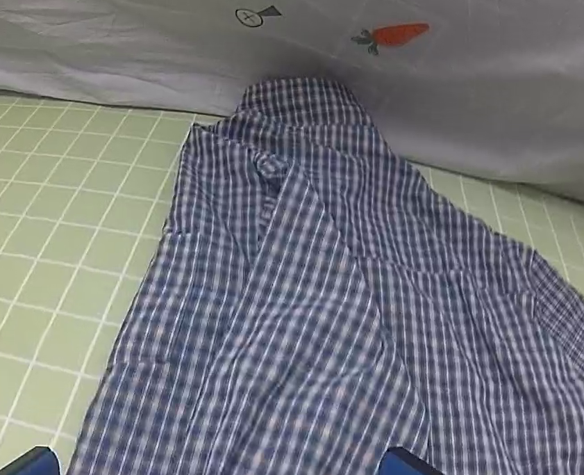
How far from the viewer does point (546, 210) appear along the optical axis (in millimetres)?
564

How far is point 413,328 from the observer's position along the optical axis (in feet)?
1.27

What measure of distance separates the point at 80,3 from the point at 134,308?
36.1cm

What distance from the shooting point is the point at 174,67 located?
547 millimetres

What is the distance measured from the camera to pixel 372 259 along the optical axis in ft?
1.41

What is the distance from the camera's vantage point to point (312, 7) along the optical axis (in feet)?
1.50

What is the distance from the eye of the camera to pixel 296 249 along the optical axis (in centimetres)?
37.0

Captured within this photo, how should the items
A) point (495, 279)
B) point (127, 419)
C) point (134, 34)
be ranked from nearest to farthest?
point (127, 419) < point (495, 279) < point (134, 34)

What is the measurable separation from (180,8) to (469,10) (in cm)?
27.8

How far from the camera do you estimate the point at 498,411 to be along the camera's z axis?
1.158ft

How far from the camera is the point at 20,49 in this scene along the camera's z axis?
0.53 metres

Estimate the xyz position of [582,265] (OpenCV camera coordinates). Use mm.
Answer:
(322, 17, 508)

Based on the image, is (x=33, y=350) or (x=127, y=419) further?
(x=33, y=350)

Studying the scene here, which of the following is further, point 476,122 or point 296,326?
point 476,122

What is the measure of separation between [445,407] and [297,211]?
178 millimetres

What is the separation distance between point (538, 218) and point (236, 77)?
14.52 inches

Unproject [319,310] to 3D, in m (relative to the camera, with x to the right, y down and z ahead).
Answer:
(0.018, 0.047, 0.335)

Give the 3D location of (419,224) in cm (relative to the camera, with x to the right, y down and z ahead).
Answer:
(12.0, -1.5, 47.8)

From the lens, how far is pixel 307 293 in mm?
347

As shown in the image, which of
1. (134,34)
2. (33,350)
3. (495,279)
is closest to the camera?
(33,350)

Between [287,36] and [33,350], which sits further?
[287,36]

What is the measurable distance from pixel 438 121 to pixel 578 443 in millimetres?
347

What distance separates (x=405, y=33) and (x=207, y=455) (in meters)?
0.40
